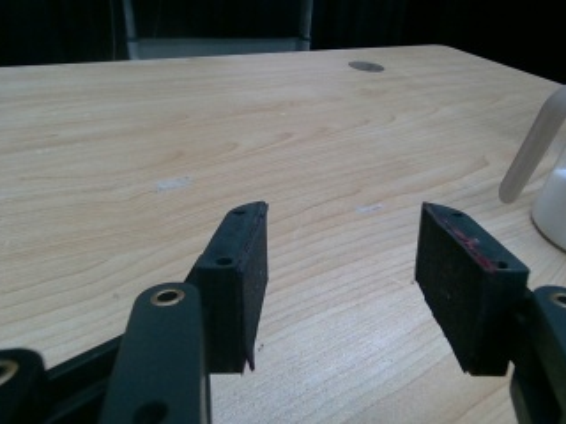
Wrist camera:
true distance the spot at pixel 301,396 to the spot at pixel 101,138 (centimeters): 24
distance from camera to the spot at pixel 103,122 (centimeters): 31
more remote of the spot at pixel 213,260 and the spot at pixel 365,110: spot at pixel 365,110
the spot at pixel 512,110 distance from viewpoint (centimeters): 42
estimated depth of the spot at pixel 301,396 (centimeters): 14
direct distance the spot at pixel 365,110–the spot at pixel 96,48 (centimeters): 143
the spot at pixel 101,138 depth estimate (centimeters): 29
